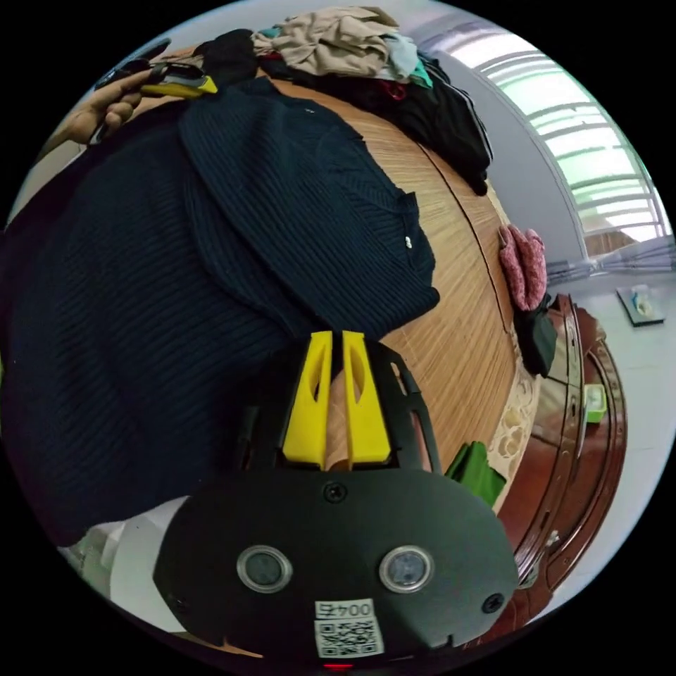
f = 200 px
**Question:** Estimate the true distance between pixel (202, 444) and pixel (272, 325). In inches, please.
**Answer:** 5 inches

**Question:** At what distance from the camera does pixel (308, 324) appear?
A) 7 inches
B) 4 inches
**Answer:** A)

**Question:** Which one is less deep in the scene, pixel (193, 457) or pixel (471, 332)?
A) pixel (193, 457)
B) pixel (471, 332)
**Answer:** A)

